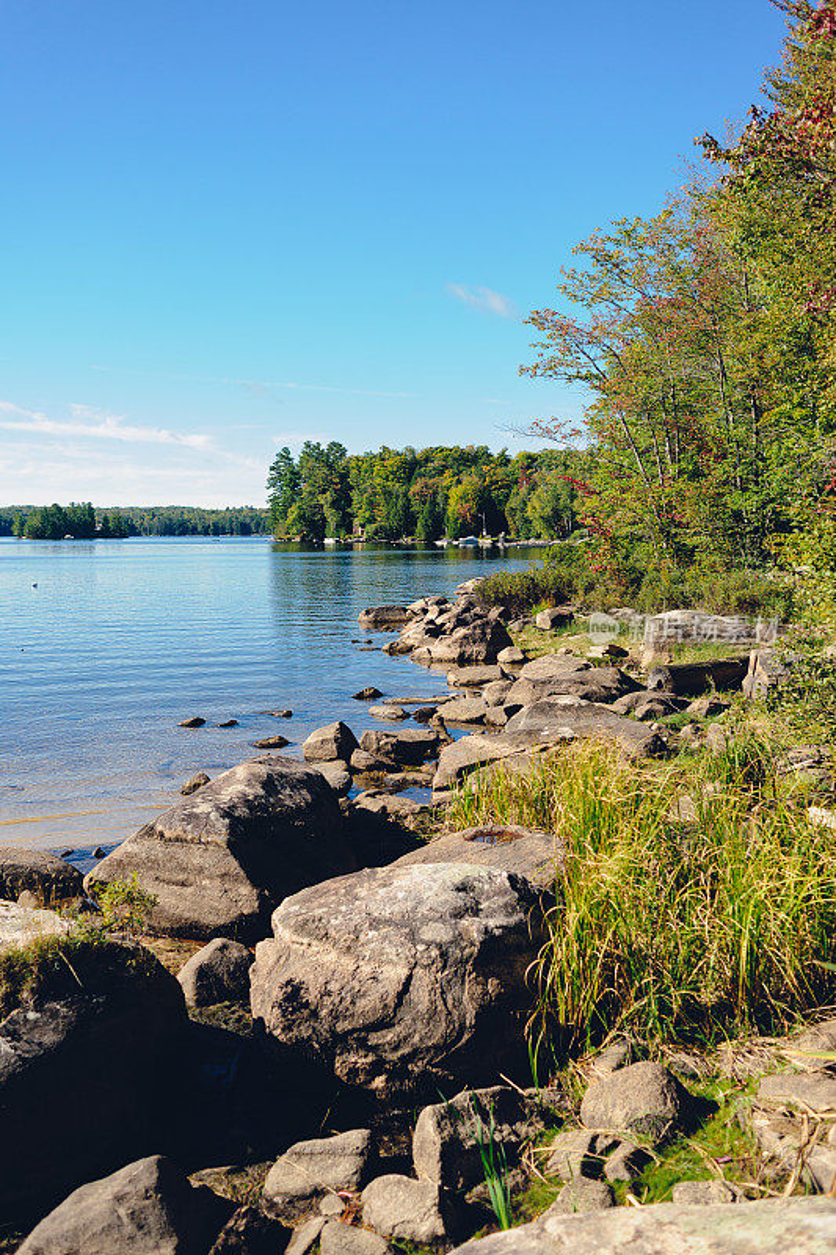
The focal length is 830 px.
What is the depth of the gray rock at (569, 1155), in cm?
416.0
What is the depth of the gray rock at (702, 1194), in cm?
363.9
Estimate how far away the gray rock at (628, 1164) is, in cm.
400.0
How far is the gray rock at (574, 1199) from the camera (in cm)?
378.3
